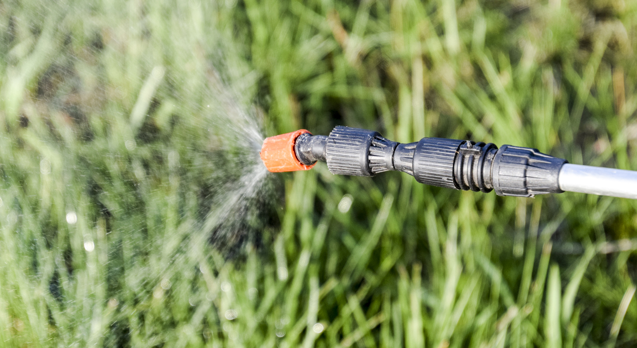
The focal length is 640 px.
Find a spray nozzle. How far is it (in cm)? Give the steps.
Position in the image: (283, 152)
Opposite edges: (261, 157), (311, 134)
Apparent size = sqrt((311 - 261)^2 + (157 - 134)^2) = 55 px
Physical size ≈ 2.4 cm
Distance from the camera = focal length * physical size / apparent size = 640 * 2.4 / 55 = 27.9 cm
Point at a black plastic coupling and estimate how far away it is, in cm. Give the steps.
Position in the image: (436, 162)
Opposite edges: (295, 145), (557, 175)
Apparent size = sqrt((557 - 295)^2 + (175 - 145)^2) = 264 px
Physical size ≈ 10.0 cm
Distance from the camera = focal length * physical size / apparent size = 640 * 10.0 / 264 = 24.2 cm
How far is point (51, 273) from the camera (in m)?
0.305
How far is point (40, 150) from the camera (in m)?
0.349
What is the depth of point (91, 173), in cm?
34.9
